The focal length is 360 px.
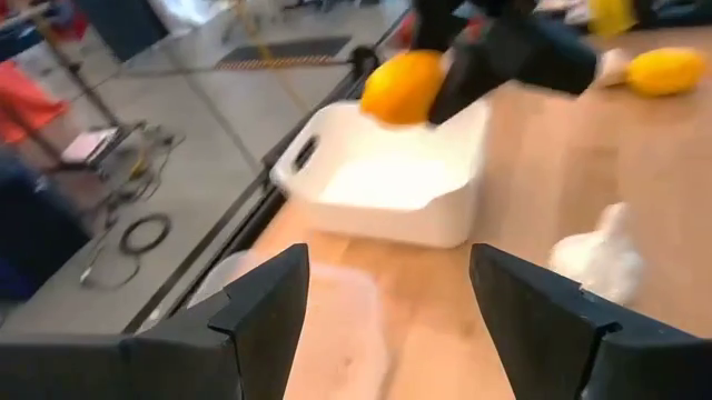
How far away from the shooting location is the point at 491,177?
39.1cm

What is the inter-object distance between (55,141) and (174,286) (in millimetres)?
2143

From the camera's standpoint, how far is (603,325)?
0.199ft

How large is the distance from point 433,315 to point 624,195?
0.212m

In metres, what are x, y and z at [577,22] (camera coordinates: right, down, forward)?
(0.339, -0.280, 0.553)

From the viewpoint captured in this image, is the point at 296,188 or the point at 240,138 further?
the point at 240,138

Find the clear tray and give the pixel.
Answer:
[323,322]

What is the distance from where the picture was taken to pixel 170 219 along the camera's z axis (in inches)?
76.98

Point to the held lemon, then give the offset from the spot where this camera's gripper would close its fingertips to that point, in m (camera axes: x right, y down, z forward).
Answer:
(403, 86), offset (0.022, -0.105, 0.153)

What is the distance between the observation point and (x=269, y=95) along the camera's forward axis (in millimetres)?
2813

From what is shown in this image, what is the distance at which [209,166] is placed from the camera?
7.446 feet

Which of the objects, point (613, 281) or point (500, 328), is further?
point (613, 281)

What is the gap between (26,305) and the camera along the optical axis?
1755 mm

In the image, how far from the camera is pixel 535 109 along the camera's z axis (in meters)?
0.455

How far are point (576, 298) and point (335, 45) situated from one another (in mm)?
3403

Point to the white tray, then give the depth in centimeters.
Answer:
(383, 190), 41.9 centimeters

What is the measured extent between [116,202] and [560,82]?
2.608 m

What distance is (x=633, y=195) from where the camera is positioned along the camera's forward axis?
327mm

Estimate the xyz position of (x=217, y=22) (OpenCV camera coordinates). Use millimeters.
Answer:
(-1778, -2278, 4504)

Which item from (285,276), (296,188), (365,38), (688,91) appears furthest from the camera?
(365,38)
